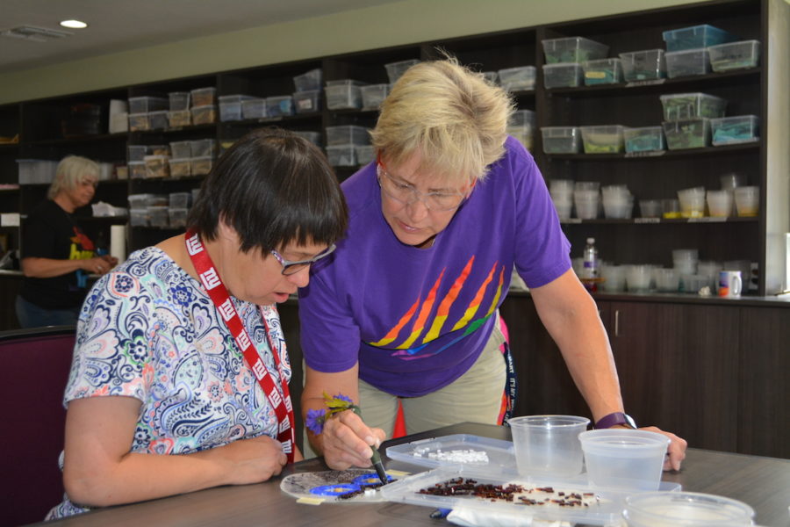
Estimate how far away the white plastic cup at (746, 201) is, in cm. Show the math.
Edge pixels: (746, 185), (746, 217)
True size ≈ 15.5 cm
Size in pixels = 217 - 185 = 32 px
Focal length ≈ 830 px
Depth = focal length × true size / size in pixels = 830 × 15.5 / 32 = 402.0 cm
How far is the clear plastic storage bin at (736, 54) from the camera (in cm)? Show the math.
Edge pixels: (709, 59), (759, 52)
True size ≈ 24.5 cm
Size in pixels = √((759 - 709)² + (59 - 52)²) = 50 px
Depth = focal length × true size / size in pixels = 830 × 24.5 / 50 = 406.7 cm
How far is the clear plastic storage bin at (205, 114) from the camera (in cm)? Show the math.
Edge pixels: (191, 114), (216, 114)
True size ≈ 19.3 cm
Size in pixels = 216 - 191 = 25 px
Depth = focal length × true size / size in pixels = 830 × 19.3 / 25 = 640.8 cm
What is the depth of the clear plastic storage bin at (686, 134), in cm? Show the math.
Edge pixels: (664, 135), (710, 130)
True size ≈ 23.6 cm
Size in pixels = √((710 - 664)² + (135 - 130)²) = 46 px
Depth = focal length × true size / size in pixels = 830 × 23.6 / 46 = 425.8 cm
